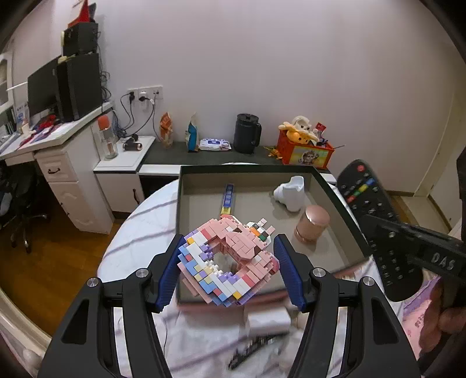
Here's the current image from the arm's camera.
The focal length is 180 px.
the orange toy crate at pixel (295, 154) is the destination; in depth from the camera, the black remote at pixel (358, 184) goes farther
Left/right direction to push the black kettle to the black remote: right.
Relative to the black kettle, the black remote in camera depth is closer.
